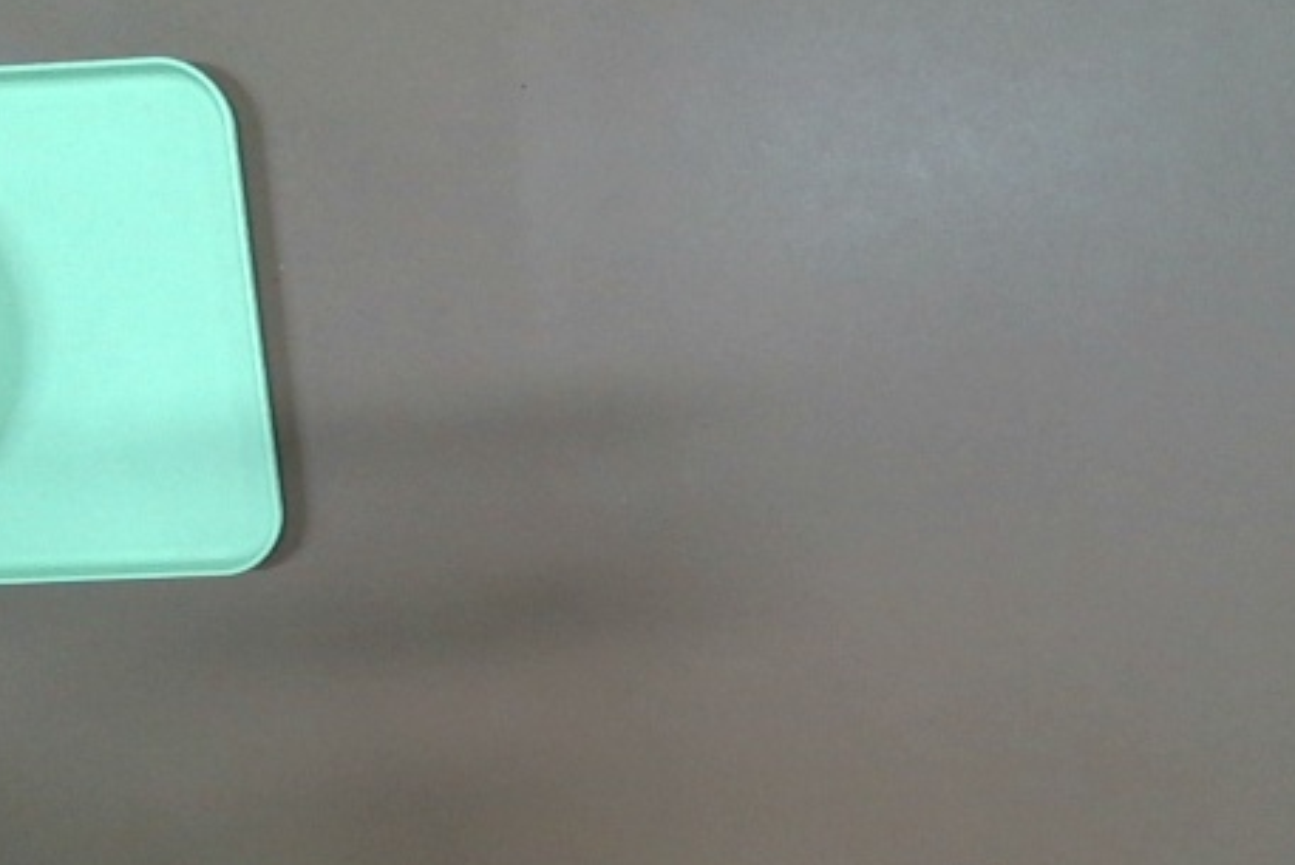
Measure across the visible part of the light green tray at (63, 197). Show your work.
Actual span: about 26.9 cm
Edges: (14, 68), (35, 581)
Span in pixels = sqrt((35 - 14)^2 + (581 - 68)^2) = 513 px
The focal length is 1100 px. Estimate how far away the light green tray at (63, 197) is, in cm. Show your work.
Distance = focal length * actual span / span in pixels = 1100 * 26.9 / 513 = 57.7 cm
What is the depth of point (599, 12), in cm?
53.6
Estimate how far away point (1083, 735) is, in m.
0.61
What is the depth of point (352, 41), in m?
0.54
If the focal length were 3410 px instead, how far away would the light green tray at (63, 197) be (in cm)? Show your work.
Distance = focal length * actual span / span in pixels = 3410 * 26.9 / 513 = 178.8 cm
